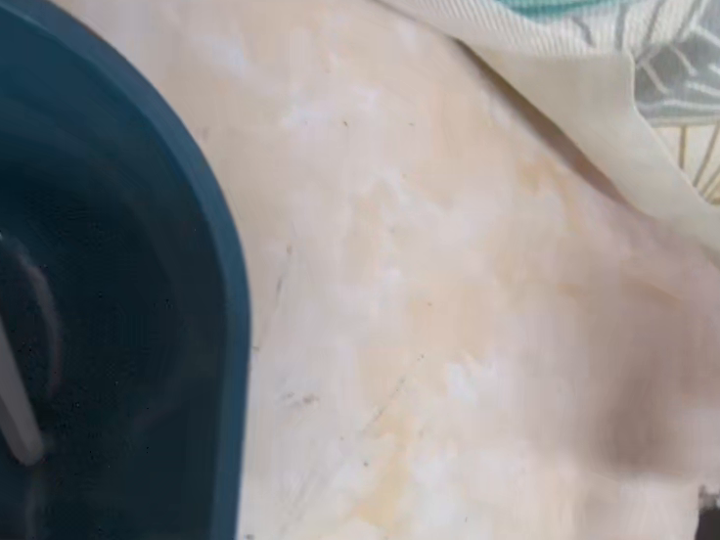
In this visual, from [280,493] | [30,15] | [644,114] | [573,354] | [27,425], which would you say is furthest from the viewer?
[573,354]

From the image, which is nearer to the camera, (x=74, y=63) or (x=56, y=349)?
(x=74, y=63)

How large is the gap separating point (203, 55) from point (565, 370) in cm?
20.9

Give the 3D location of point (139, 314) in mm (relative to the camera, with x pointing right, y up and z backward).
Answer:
(-47, -10, -152)

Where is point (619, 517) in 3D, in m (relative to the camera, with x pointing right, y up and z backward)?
(0.138, -0.123, -0.325)

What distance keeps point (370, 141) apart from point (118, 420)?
14.3 centimetres

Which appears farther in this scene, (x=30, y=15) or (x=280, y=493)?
(x=280, y=493)

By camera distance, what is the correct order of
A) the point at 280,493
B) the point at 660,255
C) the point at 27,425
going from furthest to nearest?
the point at 660,255, the point at 280,493, the point at 27,425

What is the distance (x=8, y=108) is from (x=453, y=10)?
11.8 centimetres

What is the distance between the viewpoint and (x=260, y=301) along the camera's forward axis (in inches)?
8.40

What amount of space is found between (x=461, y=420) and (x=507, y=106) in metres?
0.147

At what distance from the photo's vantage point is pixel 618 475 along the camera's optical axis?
33.2 cm

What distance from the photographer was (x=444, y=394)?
25.9 centimetres

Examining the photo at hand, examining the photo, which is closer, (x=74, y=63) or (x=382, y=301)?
(x=74, y=63)

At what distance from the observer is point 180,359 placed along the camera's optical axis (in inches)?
5.45

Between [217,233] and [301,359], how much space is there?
3.68 inches

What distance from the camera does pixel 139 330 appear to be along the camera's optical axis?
15.1 centimetres

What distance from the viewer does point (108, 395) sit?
6.17 inches

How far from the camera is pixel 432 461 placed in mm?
248

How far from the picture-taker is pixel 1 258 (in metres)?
0.164

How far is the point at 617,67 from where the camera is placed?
214mm

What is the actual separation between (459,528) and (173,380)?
154 mm

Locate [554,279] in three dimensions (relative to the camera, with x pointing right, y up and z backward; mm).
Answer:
(99, -5, -323)
